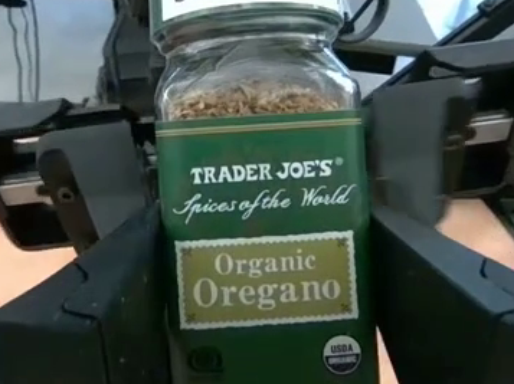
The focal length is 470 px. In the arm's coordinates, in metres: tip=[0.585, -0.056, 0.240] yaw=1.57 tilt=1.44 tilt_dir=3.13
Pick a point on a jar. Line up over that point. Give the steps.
Jar: at (248, 13)
Going straight down, the gripper lands at: (258, 216)
Gap right in the picture: about -0.006 m
Gap up in the picture: about -0.002 m
Picture right, in the arm's axes = (cos(yaw), sin(yaw)) = (cos(1.57), sin(1.57)) = (0.001, 1.000)
Picture up, in the arm's axes = (-sin(yaw), cos(yaw)) = (-1.000, 0.001)
Move = gap right * picture right + gap up * picture up = -0.006 * (0.001, 1.000) + (-0.002) * (-1.000, 0.001) = (0.002, -0.006) m
Goal = tip + move = (0.585, -0.056) + (0.002, -0.006) = (0.587, -0.062) m
Length of the move = sqrt(0.002^2 + (-0.006)^2) = 0.006 m
Already lined up (within 0.02 m)? 0.006 < 0.02, so yes
